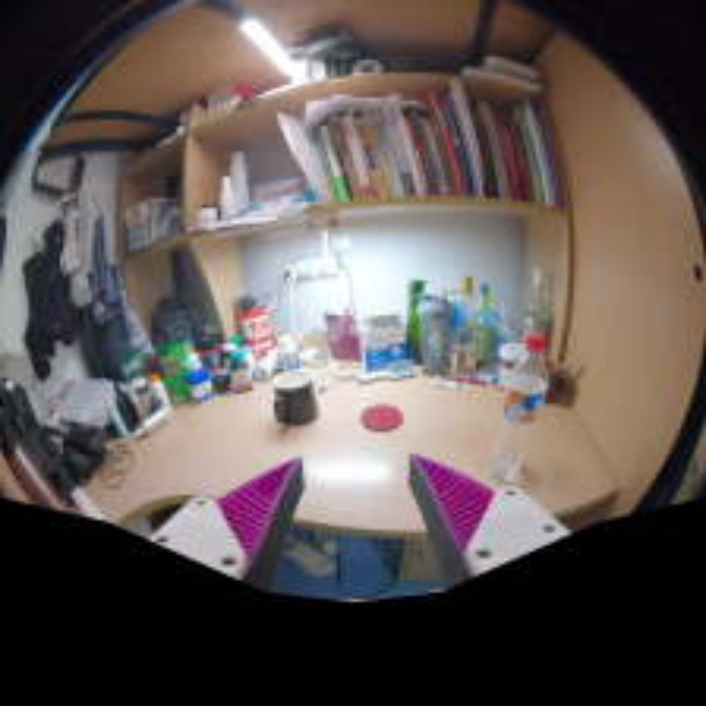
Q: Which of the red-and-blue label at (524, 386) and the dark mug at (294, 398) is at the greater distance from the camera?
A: the dark mug
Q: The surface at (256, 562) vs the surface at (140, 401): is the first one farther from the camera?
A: no
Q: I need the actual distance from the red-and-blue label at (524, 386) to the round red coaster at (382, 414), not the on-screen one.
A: 13.9 inches
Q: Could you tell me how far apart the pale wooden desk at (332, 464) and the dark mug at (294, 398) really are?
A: 6.8 inches
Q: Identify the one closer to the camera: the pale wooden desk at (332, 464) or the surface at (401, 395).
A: the pale wooden desk at (332, 464)
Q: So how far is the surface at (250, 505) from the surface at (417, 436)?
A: 19.3 inches
